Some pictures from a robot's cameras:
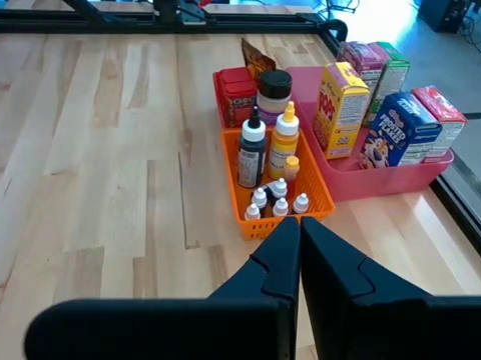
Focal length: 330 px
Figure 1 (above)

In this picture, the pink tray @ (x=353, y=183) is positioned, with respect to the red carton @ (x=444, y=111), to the left.
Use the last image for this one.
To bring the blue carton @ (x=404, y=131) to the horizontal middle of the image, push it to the left.
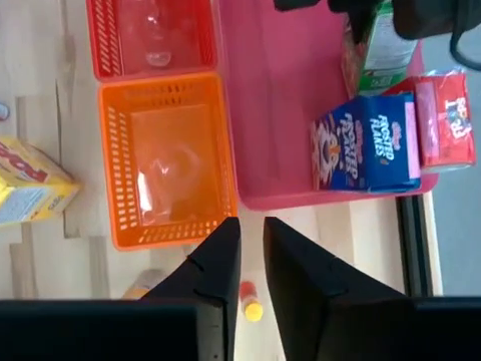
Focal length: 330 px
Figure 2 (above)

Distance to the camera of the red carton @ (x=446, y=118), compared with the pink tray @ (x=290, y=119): closer.
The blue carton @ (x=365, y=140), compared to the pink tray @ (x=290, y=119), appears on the right side in the image.
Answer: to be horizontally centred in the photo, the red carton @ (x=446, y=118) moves left.
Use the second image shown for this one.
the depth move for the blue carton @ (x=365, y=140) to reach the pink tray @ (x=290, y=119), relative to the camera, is farther
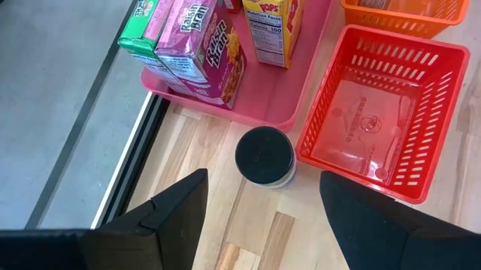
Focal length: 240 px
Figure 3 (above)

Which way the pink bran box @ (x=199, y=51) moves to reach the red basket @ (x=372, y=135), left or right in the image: right.
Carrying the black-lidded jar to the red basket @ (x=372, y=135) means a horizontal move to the right in the frame.
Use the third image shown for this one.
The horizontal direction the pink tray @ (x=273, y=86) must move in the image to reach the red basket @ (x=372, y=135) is right.
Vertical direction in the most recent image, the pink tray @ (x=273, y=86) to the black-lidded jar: down.
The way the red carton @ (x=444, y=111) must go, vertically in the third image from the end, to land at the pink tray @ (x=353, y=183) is down.
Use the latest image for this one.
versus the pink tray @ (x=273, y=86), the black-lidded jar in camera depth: closer
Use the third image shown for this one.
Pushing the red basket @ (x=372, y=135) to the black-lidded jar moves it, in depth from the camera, closer
